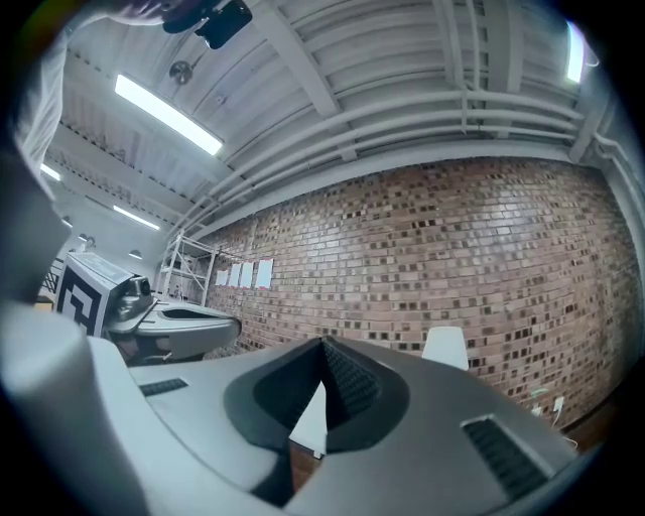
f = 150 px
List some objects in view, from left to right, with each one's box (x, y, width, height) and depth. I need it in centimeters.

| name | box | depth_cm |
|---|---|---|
| white metal rack | [155, 230, 63, 76] | 201.9 |
| white paper sheet | [216, 270, 12, 16] | 183.4 |
| white paper sheet | [228, 263, 13, 25] | 170.8 |
| white paper sheet | [239, 262, 15, 27] | 154.4 |
| white paper sheet | [255, 259, 18, 30] | 140.7 |

